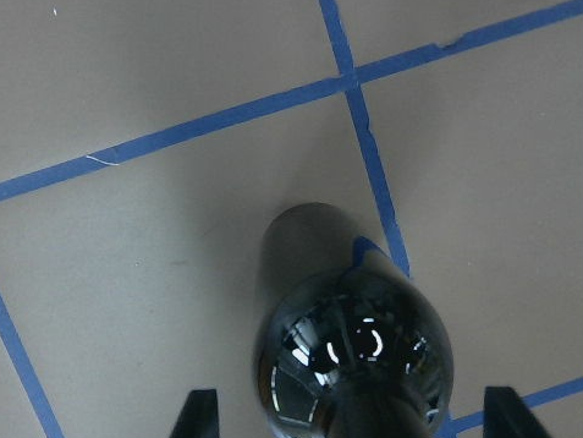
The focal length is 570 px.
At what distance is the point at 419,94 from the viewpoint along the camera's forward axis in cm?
33.2

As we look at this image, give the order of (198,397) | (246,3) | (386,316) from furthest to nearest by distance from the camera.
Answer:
(246,3) > (386,316) > (198,397)

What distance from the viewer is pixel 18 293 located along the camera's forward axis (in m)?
0.343

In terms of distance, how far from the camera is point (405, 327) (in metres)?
0.187

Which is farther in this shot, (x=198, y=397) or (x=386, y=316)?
(x=386, y=316)

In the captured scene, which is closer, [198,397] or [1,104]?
[198,397]

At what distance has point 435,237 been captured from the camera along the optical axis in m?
0.350

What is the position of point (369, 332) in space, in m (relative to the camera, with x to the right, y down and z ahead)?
(0.025, 0.036, 0.182)

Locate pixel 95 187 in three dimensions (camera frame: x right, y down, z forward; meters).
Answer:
(-0.114, -0.018, 0.332)

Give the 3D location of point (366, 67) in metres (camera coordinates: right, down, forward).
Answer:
(0.043, -0.088, 0.327)

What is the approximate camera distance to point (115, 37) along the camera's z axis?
0.316 m

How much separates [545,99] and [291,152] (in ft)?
0.513

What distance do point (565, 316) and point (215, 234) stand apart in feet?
0.760

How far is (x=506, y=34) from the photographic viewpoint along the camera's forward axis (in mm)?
327

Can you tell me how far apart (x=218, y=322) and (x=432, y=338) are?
18.7 centimetres

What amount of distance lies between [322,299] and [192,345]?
0.614 ft

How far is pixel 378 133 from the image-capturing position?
0.335 metres

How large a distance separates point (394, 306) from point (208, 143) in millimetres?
179

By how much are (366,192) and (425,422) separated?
0.190 meters

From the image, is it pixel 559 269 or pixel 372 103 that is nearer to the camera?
pixel 372 103

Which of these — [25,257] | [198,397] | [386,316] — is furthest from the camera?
[25,257]

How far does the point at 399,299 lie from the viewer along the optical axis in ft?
0.632

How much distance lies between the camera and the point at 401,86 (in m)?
0.330
